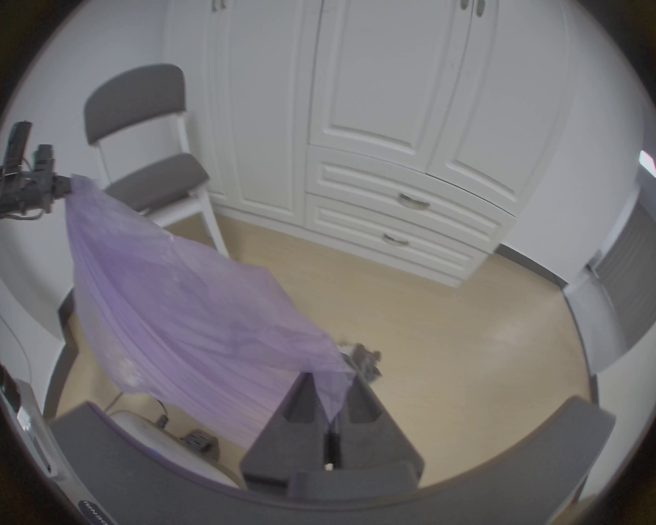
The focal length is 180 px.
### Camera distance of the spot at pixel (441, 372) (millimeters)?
It's roughly 501 mm from the lens.

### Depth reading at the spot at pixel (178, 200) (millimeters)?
It's 335 mm away.

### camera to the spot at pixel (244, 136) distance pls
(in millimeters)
Around 561 mm.

